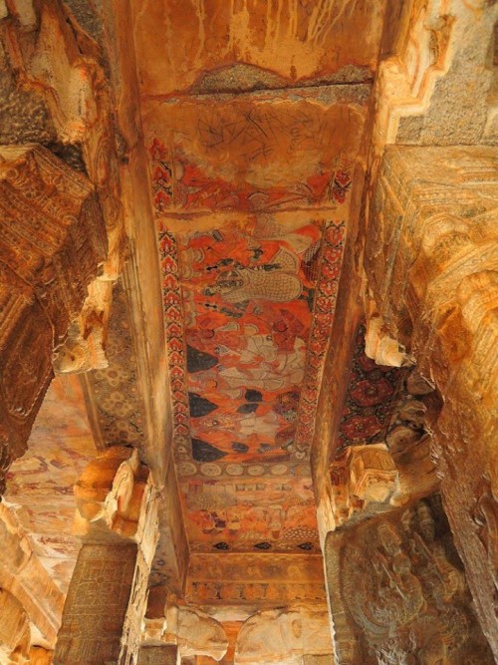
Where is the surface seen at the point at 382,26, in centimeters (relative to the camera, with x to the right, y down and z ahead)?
(85, -194, 331)

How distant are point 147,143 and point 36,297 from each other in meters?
2.18

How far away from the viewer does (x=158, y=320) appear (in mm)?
4738

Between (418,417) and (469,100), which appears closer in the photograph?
(469,100)

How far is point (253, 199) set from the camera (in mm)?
4203

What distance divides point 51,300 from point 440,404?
79.8 inches

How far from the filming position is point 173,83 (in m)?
3.61

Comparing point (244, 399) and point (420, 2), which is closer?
point (420, 2)

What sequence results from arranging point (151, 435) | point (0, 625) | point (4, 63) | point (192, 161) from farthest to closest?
point (0, 625)
point (151, 435)
point (192, 161)
point (4, 63)

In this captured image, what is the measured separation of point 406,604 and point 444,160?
3761 mm

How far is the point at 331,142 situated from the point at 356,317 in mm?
1352

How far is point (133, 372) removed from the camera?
434cm

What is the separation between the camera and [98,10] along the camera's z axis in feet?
9.16

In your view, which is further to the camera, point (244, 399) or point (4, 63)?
point (244, 399)

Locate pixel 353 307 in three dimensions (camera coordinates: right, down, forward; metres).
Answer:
(0.85, -0.20, 4.26)

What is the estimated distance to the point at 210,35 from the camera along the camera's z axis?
3.40 meters

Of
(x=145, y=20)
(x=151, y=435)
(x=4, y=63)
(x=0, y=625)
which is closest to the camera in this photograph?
(x=4, y=63)

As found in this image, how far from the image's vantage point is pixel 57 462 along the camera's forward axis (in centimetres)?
550

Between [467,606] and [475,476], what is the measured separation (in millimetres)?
3112

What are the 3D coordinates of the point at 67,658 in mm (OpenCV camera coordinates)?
(-1420, 2544, 4082)

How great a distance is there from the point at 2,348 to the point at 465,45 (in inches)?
101

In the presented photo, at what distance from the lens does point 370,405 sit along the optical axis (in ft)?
15.9

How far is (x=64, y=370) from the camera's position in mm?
3408
